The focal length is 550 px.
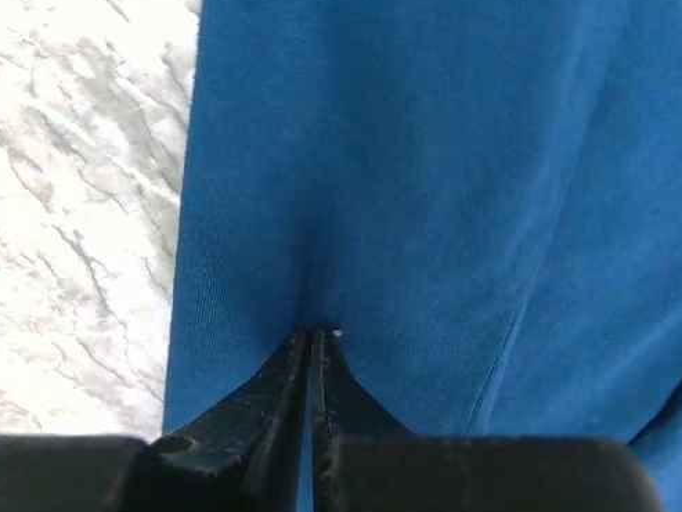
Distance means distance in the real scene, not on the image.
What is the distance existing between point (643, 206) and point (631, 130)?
0.022 metres

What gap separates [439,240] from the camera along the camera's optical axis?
0.451ft

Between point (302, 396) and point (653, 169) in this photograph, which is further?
point (653, 169)

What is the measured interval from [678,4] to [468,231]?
64 millimetres

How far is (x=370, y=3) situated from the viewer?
0.353 feet

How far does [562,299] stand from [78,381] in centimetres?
13.6

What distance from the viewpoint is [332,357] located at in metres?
0.119

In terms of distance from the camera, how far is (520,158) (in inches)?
5.06

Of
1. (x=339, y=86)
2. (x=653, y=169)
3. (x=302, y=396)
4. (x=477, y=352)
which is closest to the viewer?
(x=302, y=396)

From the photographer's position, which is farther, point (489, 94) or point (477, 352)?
point (477, 352)

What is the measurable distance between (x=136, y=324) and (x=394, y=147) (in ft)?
0.258

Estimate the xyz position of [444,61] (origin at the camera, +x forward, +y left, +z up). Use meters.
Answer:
(0.116, -0.022, 0.041)

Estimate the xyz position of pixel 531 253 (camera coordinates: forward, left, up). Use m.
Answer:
(0.144, -0.050, 0.000)

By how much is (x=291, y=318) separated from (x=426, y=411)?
0.058 m

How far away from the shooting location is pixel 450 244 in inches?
5.44

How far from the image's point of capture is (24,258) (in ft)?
0.407

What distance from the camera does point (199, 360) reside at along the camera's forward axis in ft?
0.479

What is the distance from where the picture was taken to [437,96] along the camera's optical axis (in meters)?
0.120

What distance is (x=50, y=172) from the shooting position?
11.5 centimetres

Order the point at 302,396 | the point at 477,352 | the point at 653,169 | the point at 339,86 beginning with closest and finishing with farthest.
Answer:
the point at 302,396, the point at 339,86, the point at 653,169, the point at 477,352

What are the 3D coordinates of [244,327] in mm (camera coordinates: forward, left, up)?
(143, 26, -19)

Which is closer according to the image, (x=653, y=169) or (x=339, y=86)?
(x=339, y=86)
